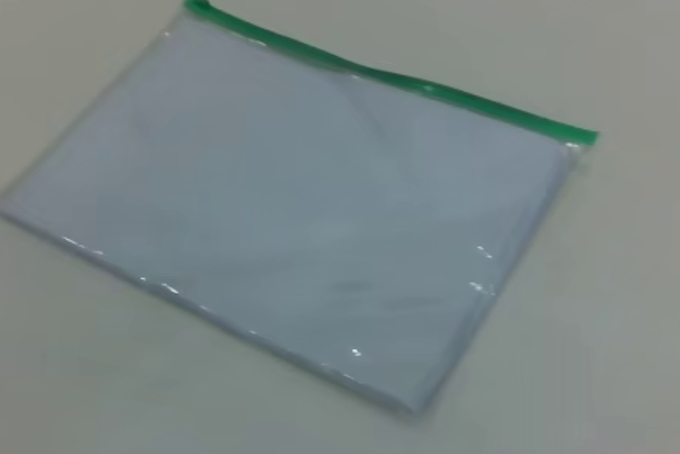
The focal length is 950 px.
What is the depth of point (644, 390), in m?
0.530
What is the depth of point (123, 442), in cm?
52.6
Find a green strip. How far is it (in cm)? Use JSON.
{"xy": [197, 5], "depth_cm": 71.1}
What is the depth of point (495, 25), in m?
0.690
